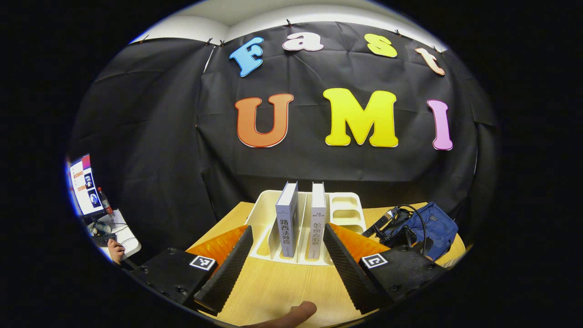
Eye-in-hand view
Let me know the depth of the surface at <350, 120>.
Approximately 54.6cm.
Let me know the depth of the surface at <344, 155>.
Approximately 58.6cm.
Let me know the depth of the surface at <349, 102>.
Approximately 53.3cm.
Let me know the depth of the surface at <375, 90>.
Approximately 48.9cm.
